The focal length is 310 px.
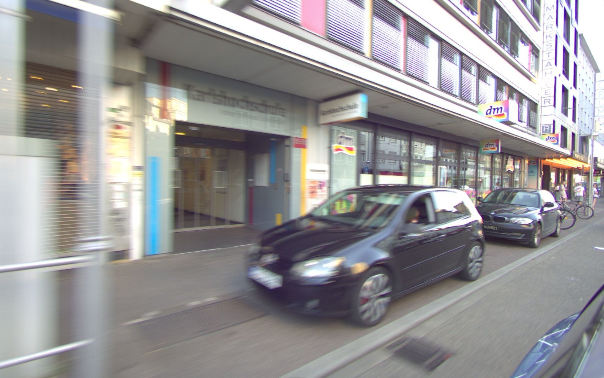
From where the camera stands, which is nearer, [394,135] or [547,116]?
[394,135]

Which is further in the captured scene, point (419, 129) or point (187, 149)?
point (187, 149)

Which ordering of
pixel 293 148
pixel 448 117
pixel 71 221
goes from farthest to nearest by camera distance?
pixel 448 117, pixel 293 148, pixel 71 221

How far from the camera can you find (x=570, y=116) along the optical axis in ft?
92.0

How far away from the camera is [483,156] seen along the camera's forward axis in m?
16.5

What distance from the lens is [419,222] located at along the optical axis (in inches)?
179

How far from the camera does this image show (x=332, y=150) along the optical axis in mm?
8339

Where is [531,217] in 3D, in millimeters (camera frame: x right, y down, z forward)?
(5658, 752, 7575)

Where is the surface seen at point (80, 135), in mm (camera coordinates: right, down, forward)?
(-3360, -739, 4816)

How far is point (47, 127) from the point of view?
4661mm

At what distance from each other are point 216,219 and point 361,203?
6405 mm

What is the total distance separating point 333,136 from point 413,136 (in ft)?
13.2

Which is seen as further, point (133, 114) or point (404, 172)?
point (404, 172)

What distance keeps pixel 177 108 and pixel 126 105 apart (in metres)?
0.85

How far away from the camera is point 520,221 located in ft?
24.9

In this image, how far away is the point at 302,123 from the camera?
7.80 m

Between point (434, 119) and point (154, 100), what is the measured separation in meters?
8.85

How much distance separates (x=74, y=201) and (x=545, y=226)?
34.4 ft

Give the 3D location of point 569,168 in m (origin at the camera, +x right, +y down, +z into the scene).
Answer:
(25.49, -1.58, 29.31)

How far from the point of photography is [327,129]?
838 cm

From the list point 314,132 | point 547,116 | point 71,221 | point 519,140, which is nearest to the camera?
point 71,221

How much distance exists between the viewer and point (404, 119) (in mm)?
10576

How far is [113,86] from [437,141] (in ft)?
40.7
